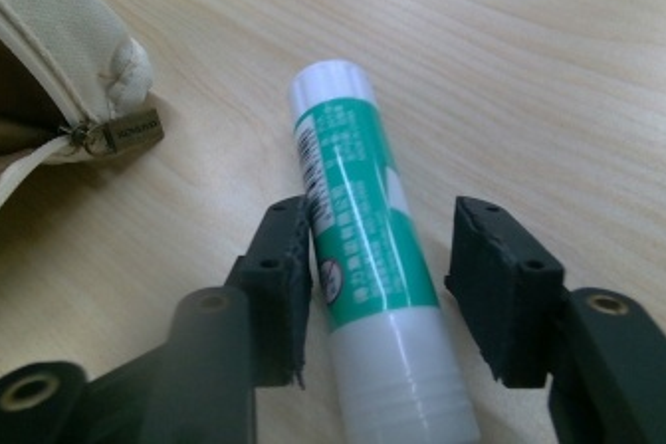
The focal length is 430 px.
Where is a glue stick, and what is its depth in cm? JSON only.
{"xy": [405, 401], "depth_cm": 6.7}
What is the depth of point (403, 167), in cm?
13.4
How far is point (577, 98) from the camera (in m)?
0.14
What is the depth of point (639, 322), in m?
0.06
